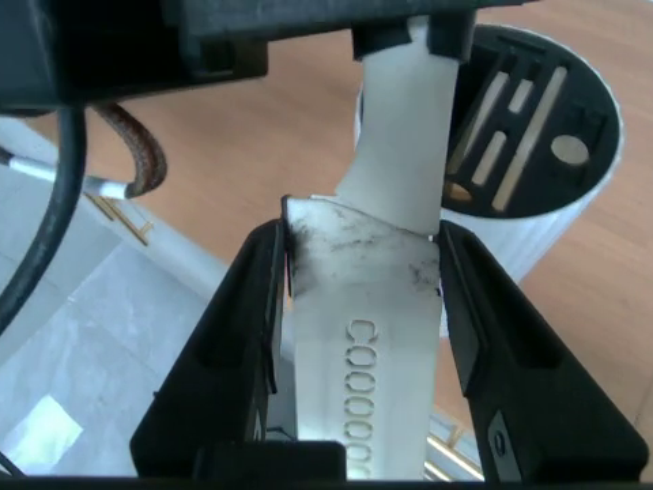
* **distance camera to pixel x=94, y=444:** 1.08 m.
* **distance camera to pixel x=587, y=227:** 0.40 m.
* **distance camera to pixel x=72, y=409:** 1.13 m.
